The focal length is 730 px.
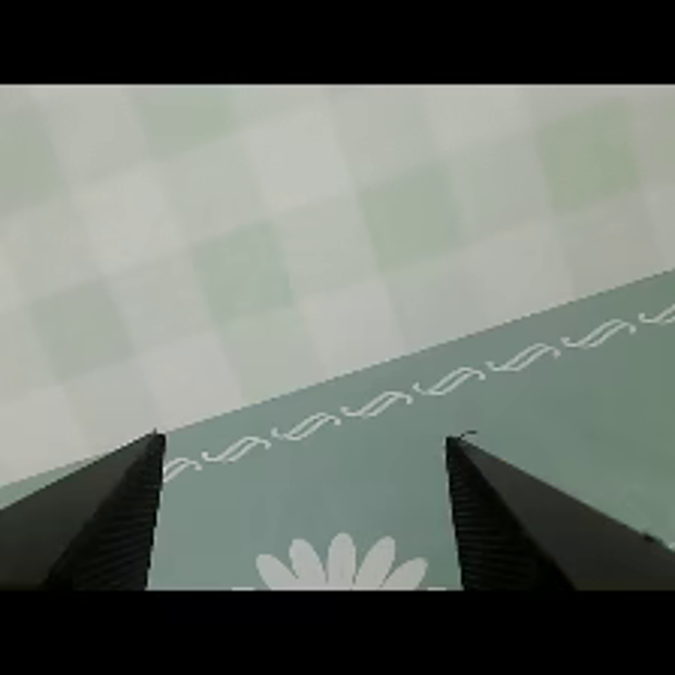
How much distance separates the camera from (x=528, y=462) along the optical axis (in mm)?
339

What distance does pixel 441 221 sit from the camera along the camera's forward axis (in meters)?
0.315

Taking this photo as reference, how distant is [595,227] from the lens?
0.315 metres

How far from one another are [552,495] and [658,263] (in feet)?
0.844

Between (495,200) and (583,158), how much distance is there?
40mm

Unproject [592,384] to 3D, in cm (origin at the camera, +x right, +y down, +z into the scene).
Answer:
(12.7, 1.6, 33.0)

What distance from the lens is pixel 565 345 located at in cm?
32.6

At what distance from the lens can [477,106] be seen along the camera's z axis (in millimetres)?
304

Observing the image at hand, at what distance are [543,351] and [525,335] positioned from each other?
1.1 cm

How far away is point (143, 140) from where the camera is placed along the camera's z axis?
0.309 metres

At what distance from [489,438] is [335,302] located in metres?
0.096

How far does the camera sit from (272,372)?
1.086 feet

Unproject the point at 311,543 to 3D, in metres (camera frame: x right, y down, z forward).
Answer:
(-0.001, 0.094, 0.349)

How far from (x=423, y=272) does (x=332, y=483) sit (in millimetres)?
107

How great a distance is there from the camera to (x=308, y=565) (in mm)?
352

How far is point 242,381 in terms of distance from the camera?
0.332 m

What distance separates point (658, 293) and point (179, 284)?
213 millimetres

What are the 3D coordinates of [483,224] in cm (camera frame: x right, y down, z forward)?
(7.4, -5.4, 31.5)
